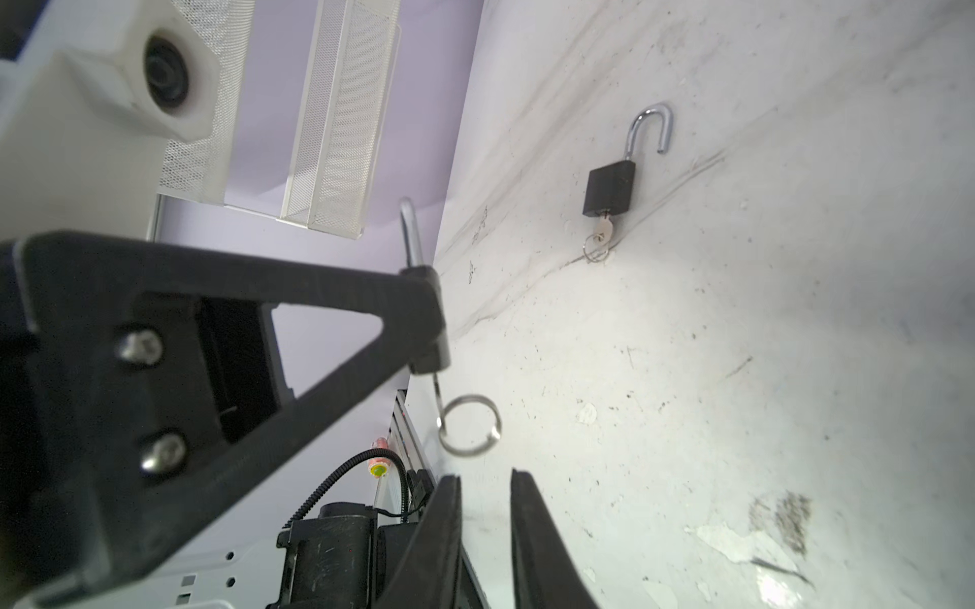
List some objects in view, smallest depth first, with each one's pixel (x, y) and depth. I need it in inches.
black padlock: [609, 190], 8.4 in
silver key: [595, 247], 9.1 in
white mesh basket: [329, 182], 16.0 in

